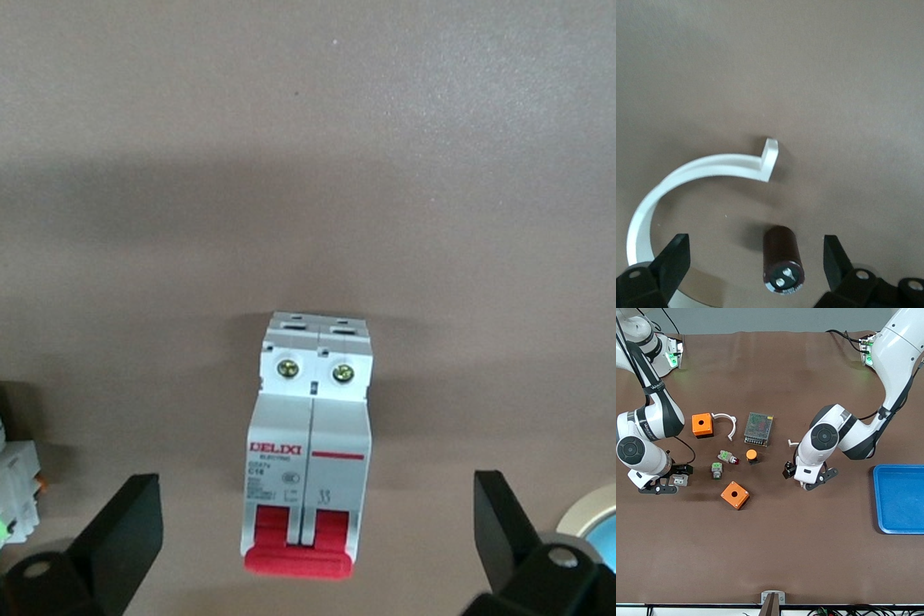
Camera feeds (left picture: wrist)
<question>width of the circuit breaker at (310,448)?</question>
<answer>3.6 cm.</answer>
<question>What's the distance from my viewpoint to the circuit breaker at (310,448)?</question>
<answer>15.6 cm.</answer>
<question>Quick question, how long is the circuit breaker at (310,448)?</question>
<answer>8.8 cm.</answer>
